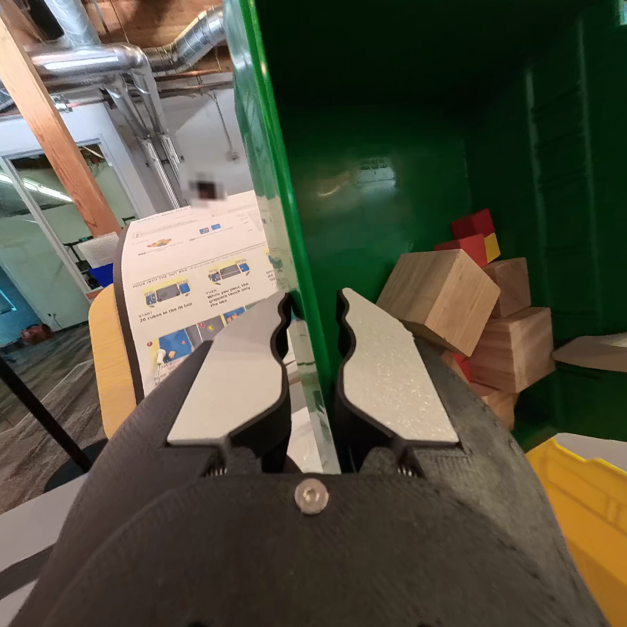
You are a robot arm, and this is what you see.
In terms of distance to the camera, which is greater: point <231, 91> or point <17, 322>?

point <17, 322>

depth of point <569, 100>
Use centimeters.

17 cm

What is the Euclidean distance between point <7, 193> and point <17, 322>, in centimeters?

294 cm

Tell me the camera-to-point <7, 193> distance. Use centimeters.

321 cm

